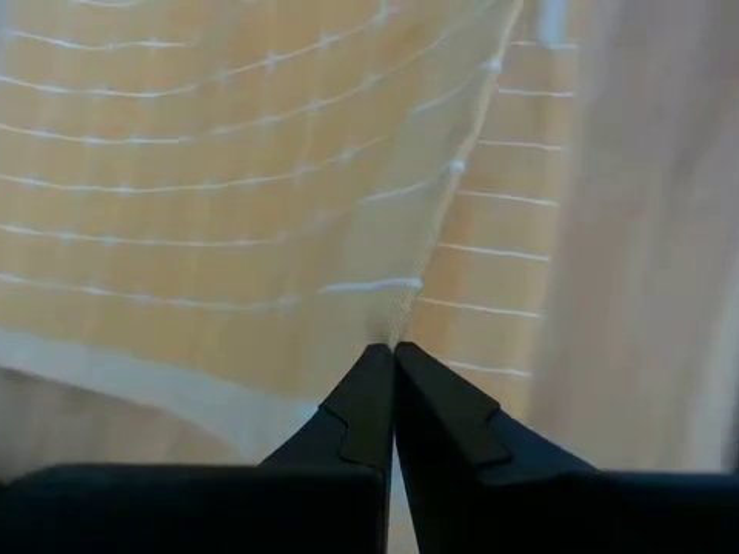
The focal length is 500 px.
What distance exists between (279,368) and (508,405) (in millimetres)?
122

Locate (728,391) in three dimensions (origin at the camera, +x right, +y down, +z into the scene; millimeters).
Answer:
(177, 57, 258)

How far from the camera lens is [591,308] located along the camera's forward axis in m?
0.268

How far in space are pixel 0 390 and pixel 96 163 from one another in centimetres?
15.0

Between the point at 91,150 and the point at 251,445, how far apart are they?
0.686ft

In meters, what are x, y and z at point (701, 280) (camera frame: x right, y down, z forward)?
(0.169, 0.002, 0.267)

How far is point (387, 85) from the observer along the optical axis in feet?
0.945

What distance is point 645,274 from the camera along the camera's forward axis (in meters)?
0.269

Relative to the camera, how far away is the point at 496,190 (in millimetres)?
281

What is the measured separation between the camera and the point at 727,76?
11.12 inches

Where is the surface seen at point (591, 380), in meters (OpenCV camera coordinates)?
(0.113, 0.053, 0.263)

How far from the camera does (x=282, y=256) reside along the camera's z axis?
280 millimetres

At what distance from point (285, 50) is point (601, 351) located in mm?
248

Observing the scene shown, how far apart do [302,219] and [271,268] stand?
3.3cm

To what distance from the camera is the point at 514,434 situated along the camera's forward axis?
2.63 inches

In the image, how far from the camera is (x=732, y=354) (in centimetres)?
26.1

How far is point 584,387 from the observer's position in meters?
0.262

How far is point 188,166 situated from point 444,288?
0.554ft
